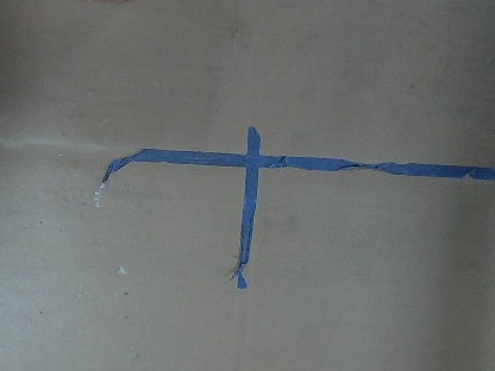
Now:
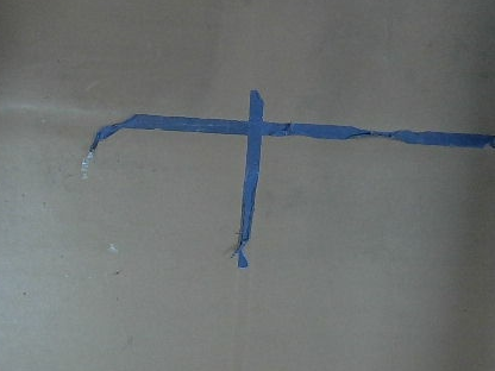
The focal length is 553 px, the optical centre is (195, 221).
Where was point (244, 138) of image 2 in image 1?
[243, 170]
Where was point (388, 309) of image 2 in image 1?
[377, 327]
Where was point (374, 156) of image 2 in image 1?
[362, 186]
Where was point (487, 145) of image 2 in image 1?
[467, 175]
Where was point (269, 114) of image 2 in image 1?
[265, 148]
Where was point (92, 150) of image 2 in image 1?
[104, 181]
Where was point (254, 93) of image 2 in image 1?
[251, 129]
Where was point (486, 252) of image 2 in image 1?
[467, 274]
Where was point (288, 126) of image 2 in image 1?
[283, 159]
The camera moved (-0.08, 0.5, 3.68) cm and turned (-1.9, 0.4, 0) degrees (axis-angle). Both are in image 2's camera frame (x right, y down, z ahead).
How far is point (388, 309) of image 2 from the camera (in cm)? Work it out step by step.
Same point in image 1: (377, 327)
Lens distortion: small
With the camera's turn undone = (377, 327) rotated by (1.9, -0.4, 0) degrees = (372, 308)
Disparity in x = 372 − 388 = -16 px
Pixels from centre = 372 − 195 = 177 px
Depth = (focal length × move right − pixels from centre × move ahead) / disparity = (553 × (-0.08) − 177 × 3.68) / (-16) = (-44.24 − 651.36) / (-16) = -695.6 / (-16) = 43.5 cm
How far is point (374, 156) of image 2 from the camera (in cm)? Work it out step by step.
Same point in image 1: (362, 186)
Lens distortion: small
With the camera's turn undone = (362, 186) rotated by (1.9, -0.4, 0) degrees = (358, 168)
Disparity in x = 358 − 374 = -16 px
Pixels from centre = 358 − 195 = 163 px
Depth = (focal length × move right − pixels from centre × move ahead) / disparity = (553 × (-0.08) − 163 × 3.68) / (-16) = (-44.24 − 599.84) / (-16) = -644.08 / (-16) = 40.3 cm
